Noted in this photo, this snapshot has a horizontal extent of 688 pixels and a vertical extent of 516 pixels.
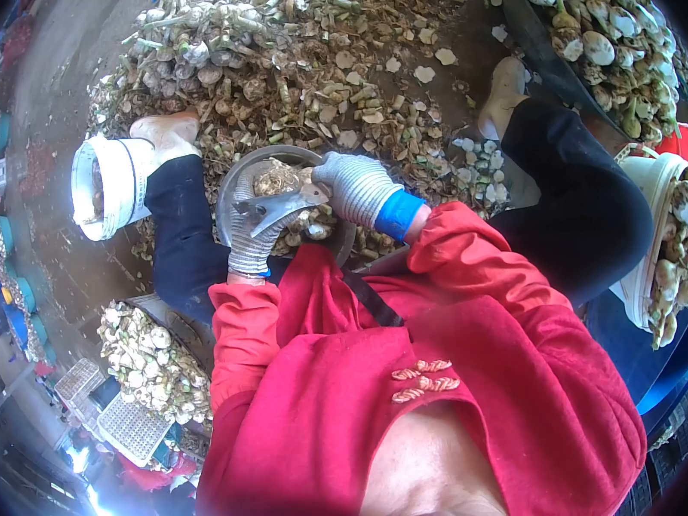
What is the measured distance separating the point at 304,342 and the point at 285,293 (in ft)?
0.48

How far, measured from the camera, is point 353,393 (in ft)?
0.63

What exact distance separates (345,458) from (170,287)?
0.42 meters

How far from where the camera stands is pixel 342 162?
0.33 meters

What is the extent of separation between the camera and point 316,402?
0.619 ft

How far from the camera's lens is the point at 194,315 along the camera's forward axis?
42.1 centimetres

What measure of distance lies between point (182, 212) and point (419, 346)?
48.5cm

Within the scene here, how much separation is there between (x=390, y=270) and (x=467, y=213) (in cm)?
21.1

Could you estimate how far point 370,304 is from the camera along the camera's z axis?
31.7cm

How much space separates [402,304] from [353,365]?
0.365 ft

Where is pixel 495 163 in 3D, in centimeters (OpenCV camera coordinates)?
(37.0, -22.7, 53.8)

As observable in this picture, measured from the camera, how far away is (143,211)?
0.53m

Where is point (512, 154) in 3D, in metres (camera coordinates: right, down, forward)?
(0.310, -0.187, 0.388)

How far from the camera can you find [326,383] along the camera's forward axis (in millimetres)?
202

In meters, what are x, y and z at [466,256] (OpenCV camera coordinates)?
(0.133, -0.001, 0.265)

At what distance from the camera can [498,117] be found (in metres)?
0.39

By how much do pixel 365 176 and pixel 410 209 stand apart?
6.9cm

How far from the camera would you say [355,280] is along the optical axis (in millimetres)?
350
